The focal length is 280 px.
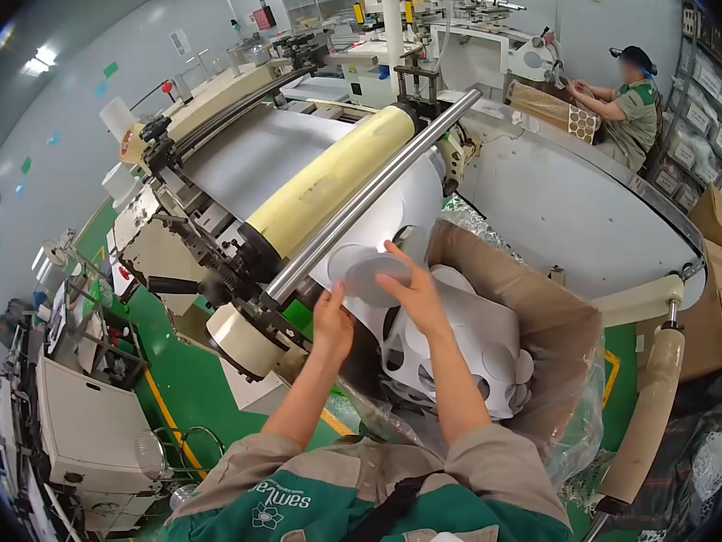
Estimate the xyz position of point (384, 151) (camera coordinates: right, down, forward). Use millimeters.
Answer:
(39, -204, 446)

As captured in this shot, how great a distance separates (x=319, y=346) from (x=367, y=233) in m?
0.199

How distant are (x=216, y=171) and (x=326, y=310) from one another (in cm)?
45.9

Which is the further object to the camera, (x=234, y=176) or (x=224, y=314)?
(x=234, y=176)

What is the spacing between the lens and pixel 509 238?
0.781 metres

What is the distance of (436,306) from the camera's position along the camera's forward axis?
14.21 inches

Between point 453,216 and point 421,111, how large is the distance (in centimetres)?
99.8

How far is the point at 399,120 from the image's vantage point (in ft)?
1.532

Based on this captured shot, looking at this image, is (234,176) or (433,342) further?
(234,176)

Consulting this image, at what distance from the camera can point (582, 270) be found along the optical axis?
2.198 feet

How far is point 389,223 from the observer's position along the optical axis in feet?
1.554

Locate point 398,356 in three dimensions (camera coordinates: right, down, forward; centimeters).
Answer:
(8.6, 19.9, 62.7)

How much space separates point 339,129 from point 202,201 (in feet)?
1.320

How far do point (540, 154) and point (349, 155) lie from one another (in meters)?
0.459

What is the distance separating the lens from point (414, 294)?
0.367 metres

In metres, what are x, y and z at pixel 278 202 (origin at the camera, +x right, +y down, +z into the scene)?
(-0.123, -0.101, 0.393)

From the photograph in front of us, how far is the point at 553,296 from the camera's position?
0.612m

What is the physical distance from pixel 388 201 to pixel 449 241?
1.344ft

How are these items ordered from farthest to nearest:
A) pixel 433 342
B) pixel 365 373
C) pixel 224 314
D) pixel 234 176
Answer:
pixel 365 373 > pixel 234 176 > pixel 224 314 > pixel 433 342

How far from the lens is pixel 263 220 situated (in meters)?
0.391

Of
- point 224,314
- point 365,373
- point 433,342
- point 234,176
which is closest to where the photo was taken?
point 433,342

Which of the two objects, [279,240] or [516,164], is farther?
[516,164]

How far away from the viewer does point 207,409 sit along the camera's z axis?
197.9 cm
